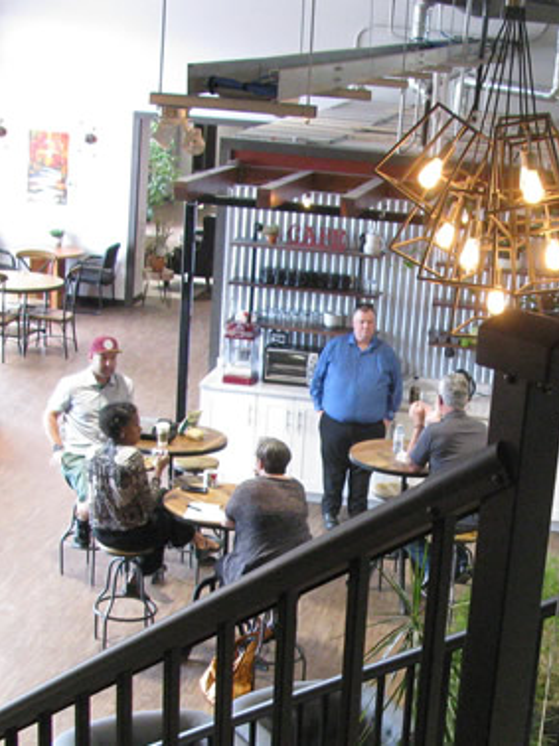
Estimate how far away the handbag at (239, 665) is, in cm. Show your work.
Endpoints: (200, 690), (259, 642)
Actual size ≈ 32.4 cm
Size in the image = sqrt((259 - 200)^2 + (690 - 642)^2) = 76 px
Focal length ≈ 1260 px
Distance = focal length * actual size / size in the image = 1260 * 32.4 / 76 = 537.2 cm
